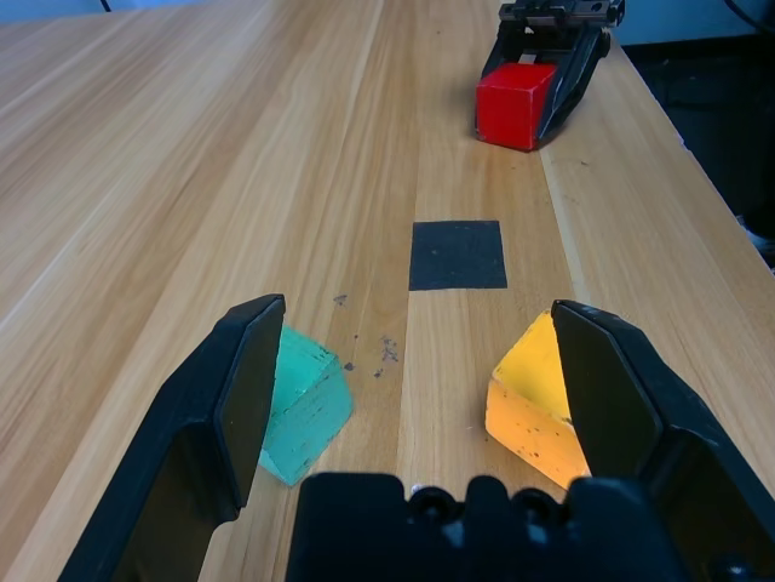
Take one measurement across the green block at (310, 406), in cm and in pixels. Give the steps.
Physical size ≈ 5.4 cm
Edge pixels: (297, 481), (321, 344)
Size in the image = √((321 - 297)² + (481 - 344)²) = 139 px
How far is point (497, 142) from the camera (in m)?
0.326
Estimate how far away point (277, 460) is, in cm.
16.3
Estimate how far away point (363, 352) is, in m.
0.219
